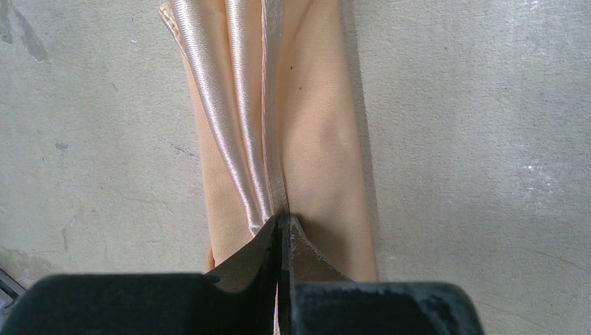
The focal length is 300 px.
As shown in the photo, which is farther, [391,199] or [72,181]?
[72,181]

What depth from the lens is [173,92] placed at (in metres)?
0.160

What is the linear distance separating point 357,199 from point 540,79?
8.4 cm

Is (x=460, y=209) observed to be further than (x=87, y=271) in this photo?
No

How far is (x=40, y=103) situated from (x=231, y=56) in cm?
15.3

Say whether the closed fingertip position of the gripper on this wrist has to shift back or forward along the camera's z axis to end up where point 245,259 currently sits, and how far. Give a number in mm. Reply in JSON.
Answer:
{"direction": "back", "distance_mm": 58}

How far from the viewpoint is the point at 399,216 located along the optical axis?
14.0cm

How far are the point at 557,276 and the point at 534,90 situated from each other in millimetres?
80

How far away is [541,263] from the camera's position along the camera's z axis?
0.127m

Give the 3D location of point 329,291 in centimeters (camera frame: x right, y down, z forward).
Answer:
(0.3, 1.4, 3.4)

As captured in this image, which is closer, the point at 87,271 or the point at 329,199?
the point at 329,199

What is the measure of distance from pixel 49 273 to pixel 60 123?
12.3 centimetres

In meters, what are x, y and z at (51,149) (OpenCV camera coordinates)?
(-0.165, -0.014, 0.196)

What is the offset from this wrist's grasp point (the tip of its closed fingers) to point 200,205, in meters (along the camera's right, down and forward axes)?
(-0.049, -0.005, 0.023)

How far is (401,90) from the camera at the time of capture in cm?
12.7

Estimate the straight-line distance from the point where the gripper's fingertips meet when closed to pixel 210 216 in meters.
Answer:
0.040

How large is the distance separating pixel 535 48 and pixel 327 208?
10.2cm

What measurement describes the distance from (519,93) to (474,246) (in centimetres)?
6.6

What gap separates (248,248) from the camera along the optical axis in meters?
0.100

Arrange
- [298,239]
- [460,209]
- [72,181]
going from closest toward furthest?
[298,239] < [460,209] < [72,181]

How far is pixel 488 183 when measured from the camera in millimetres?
126

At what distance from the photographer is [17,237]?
0.750 ft

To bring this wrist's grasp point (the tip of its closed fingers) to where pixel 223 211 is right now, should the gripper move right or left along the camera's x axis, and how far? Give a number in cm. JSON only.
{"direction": "left", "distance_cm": 3.2}

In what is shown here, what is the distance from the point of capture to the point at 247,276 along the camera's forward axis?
7.7 cm

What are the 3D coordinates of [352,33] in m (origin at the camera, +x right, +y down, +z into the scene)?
(0.023, -0.059, 0.127)

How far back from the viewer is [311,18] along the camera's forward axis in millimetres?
120

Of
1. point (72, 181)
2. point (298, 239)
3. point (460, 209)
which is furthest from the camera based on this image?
point (72, 181)
